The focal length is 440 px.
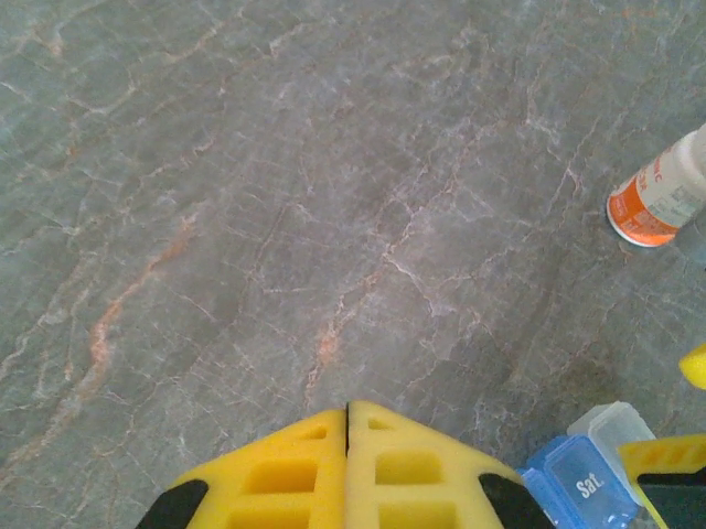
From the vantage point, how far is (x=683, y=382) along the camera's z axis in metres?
0.240

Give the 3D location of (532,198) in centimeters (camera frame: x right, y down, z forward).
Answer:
(11.7, -4.2, 27.3)

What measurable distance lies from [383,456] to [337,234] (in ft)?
0.628

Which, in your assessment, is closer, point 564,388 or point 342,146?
point 564,388

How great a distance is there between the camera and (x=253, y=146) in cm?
26.5

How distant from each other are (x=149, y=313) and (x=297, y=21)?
225mm

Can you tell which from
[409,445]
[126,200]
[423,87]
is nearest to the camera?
[409,445]

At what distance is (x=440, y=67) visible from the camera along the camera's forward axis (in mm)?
305

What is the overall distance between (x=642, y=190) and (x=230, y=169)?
238 mm

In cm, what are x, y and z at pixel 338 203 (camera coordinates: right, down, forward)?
(-0.6, -3.7, 25.7)

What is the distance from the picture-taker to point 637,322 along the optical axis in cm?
25.0

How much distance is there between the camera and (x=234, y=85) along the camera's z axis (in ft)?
0.920

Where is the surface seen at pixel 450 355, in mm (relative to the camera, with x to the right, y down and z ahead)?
(55, 48, 231)

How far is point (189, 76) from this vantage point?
27.9 centimetres

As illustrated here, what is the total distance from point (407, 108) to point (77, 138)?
205 mm

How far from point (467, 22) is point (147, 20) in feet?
0.752

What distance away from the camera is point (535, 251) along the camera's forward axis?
0.260 metres

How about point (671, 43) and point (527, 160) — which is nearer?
point (527, 160)

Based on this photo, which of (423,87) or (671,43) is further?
(671,43)

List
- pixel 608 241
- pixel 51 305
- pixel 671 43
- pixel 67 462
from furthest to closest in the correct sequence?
pixel 671 43
pixel 608 241
pixel 51 305
pixel 67 462

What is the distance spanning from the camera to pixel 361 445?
67 mm

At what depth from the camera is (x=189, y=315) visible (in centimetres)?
22.4
